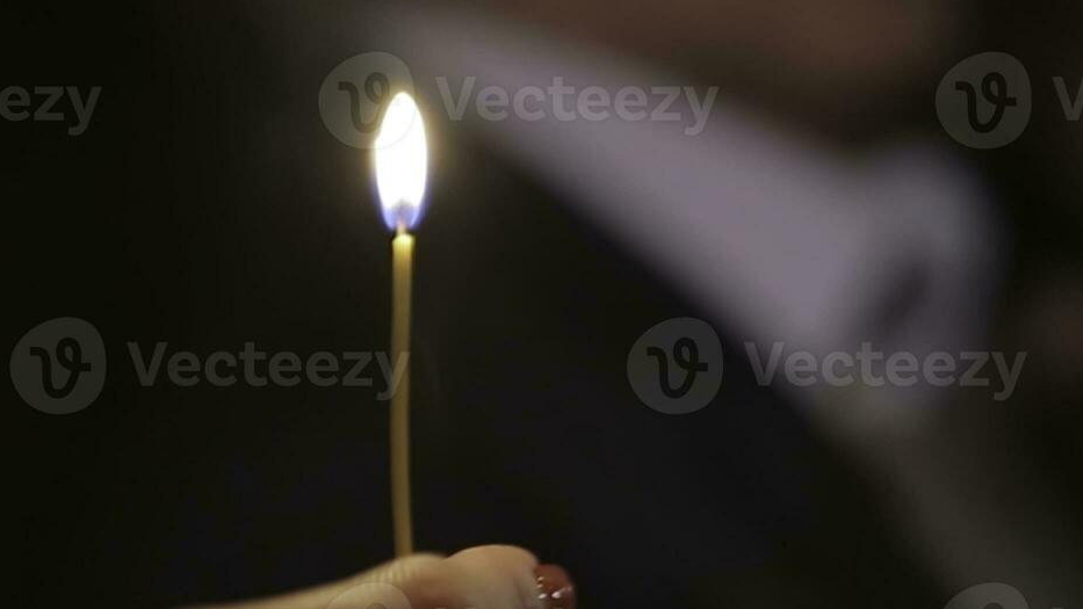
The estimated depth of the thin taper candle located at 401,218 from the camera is 34.0 centimeters.
